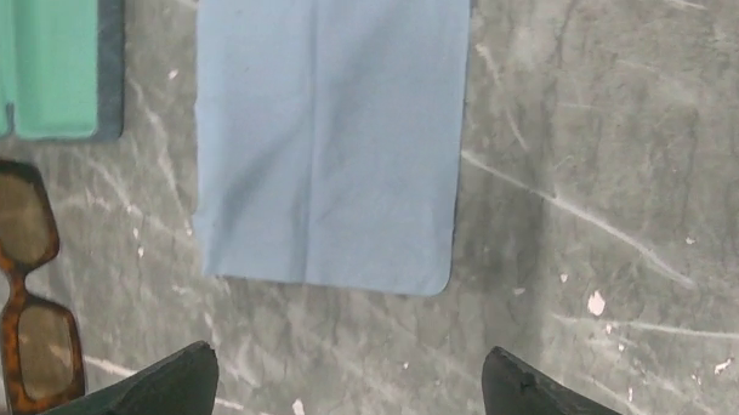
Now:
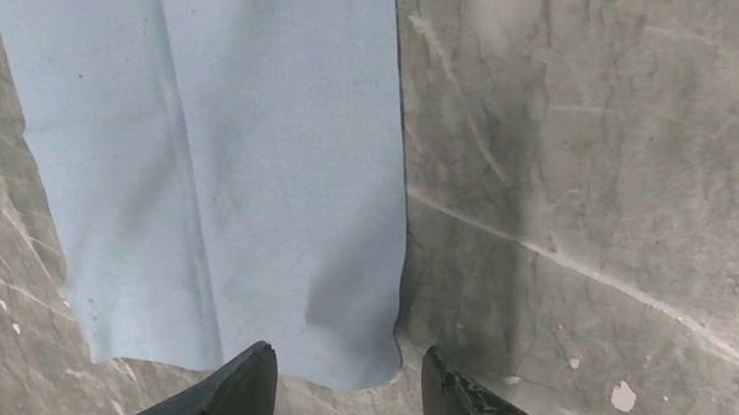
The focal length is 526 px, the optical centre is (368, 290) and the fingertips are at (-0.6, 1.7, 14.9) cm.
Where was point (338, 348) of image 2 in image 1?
[398, 266]
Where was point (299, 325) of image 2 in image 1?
[370, 248]
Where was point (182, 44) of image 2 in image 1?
[325, 51]
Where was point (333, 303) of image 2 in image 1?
[399, 232]
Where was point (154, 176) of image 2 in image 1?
[285, 137]
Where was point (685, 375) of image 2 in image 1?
[637, 286]
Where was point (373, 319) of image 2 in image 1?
[429, 244]
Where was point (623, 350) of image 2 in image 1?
[597, 267]
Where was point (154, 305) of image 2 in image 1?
[261, 231]
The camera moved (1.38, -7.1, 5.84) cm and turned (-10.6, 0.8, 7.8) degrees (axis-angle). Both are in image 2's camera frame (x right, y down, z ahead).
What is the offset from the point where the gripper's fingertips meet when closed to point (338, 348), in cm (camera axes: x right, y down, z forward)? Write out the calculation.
Same point in image 1: (398, 266)
Lens distortion: small
Without the rotation = (398, 266) rotated by (10.6, -0.8, -7.8) degrees = (381, 163)
Shift in y = 163 − 348 = -185 px
Pixels from centre = 163 − 290 = -127 px
Depth = (focal length × move down − pixels from centre × move ahead) ÷ shift = (526 × (-7.1) − (-127) × 5.84) ÷ (-185) = (-3734.6 − (-741.68)) ÷ (-185) = -2992.92 ÷ (-185) = 16.2 cm
Right of the camera = (x − centre x) × depth ÷ focal length = (338 − 368) × 16.2 ÷ 526 = -0.9 cm
Down from the camera = (y − centre y) × depth ÷ focal length = (348 − 290) × 16.2 ÷ 526 = 1.8 cm
Offset = (right, down, depth) − fingertips = (-0.9, 1.8, 16.2) − (-0.6, 1.7, 14.9) = (-0.3, 0.1, 1.3) cm
Is that point where the fingertips would close? maybe
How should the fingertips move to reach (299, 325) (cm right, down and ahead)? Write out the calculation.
Same point in image 1: (370, 248)
Lens distortion: small
Without the rotation = (370, 248) rotated by (10.6, -0.8, -7.8) degrees = (350, 148)
Shift in y = 148 − 325 = -177 px
Pixels from centre = 148 − 290 = -142 px
Depth = (focal length × move down − pixels from centre × move ahead) ÷ shift = (526 × (-7.1) − (-142) × 5.84) ÷ (-177) = (-3734.6 − (-829.28)) ÷ (-177) = -2905.32 ÷ (-177) = 16.4 cm
Right of the camera = (x − centre x) × depth ÷ focal length = (299 − 368) × 16.4 ÷ 526 = -2.2 cm
Down from the camera = (y − centre y) × depth ÷ focal length = (325 − 290) × 16.4 ÷ 526 = 1.1 cm
Offset = (right, down, depth) − fingertips = (-2.2, 1.1, 16.4) − (-0.6, 1.7, 14.9) = (-1.6, -0.6, 1.5) cm
Is that point where the fingertips would close? maybe
